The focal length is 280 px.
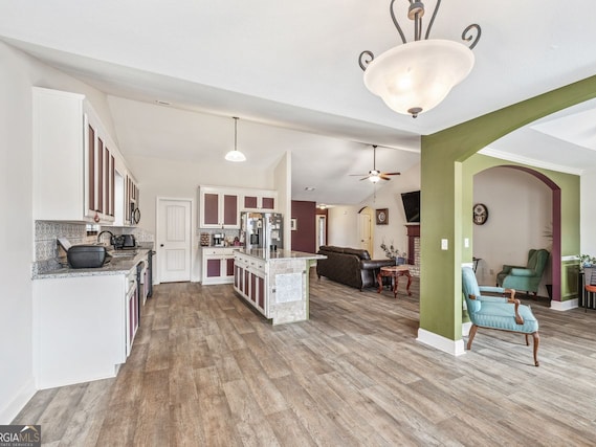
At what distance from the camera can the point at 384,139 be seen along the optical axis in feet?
11.8

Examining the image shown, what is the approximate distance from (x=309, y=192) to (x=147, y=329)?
20.5 ft

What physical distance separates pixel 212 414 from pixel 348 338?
1.86 meters

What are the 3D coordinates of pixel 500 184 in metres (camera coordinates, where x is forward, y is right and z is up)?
(5.92, 4.38, 0.84)

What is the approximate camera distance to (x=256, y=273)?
4.34m

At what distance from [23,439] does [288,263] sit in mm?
2806

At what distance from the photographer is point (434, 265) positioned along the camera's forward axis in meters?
3.28

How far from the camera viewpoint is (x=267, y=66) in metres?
2.22

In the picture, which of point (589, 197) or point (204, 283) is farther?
point (204, 283)

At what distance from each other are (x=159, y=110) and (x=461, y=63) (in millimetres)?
5140

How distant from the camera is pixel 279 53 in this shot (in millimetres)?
2073

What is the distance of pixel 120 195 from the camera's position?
4.51m

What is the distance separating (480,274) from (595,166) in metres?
2.89

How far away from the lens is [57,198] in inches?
95.0

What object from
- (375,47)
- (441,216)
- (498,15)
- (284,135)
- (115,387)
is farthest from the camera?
(284,135)

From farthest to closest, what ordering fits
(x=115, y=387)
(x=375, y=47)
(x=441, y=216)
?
(x=441, y=216), (x=115, y=387), (x=375, y=47)

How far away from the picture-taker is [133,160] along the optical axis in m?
6.63

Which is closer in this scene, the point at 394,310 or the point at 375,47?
the point at 375,47

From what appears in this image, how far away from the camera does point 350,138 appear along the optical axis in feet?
12.1

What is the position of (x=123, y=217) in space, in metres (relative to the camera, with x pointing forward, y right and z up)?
(4.58, -2.73, 0.10)

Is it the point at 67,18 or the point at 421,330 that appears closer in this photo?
the point at 67,18

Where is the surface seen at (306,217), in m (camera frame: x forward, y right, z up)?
(10.10, 0.33, 0.22)

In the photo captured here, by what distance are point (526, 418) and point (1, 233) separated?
3813 mm
